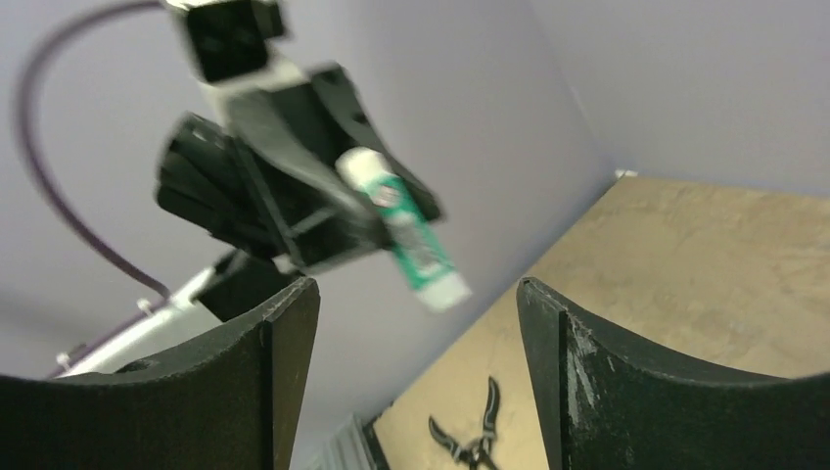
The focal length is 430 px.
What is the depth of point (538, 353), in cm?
12.4
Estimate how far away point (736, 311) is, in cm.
52.1
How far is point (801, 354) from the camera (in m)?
0.45
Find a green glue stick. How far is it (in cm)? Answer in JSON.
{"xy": [434, 278], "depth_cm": 17.0}
